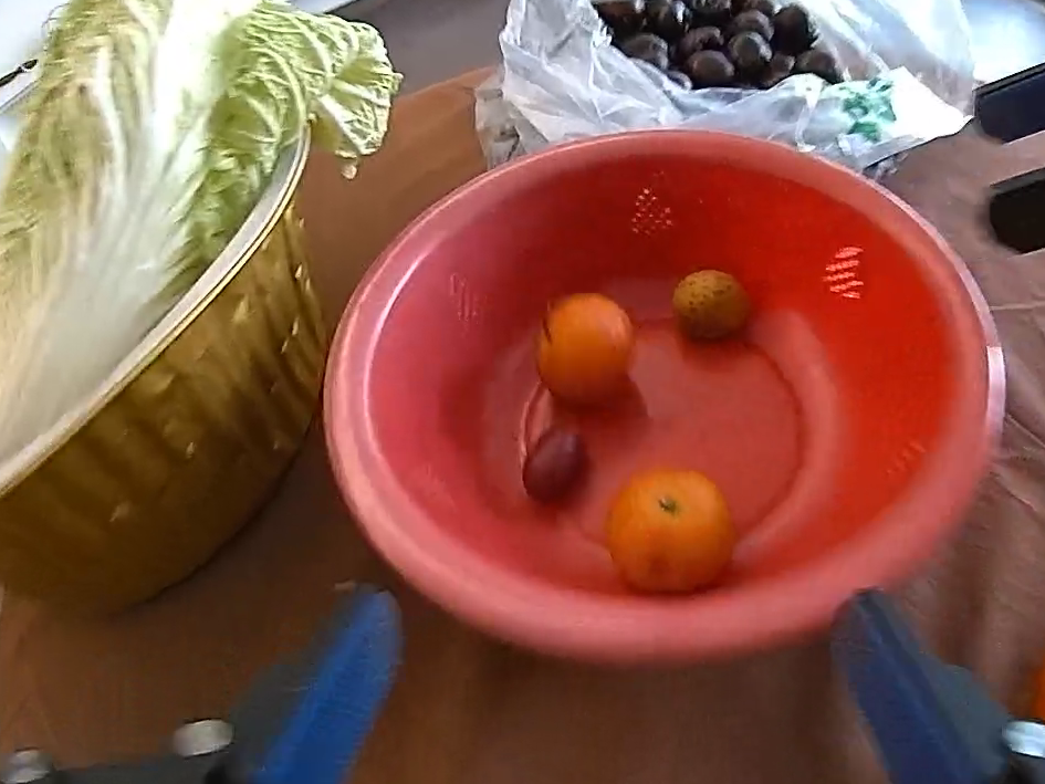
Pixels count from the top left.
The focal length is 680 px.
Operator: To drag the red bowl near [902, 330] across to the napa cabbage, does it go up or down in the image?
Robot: up
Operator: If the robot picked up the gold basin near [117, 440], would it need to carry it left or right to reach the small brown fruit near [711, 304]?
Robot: right
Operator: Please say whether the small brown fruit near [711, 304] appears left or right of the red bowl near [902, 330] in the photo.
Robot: left
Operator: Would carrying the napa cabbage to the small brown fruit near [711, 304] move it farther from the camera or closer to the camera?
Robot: farther
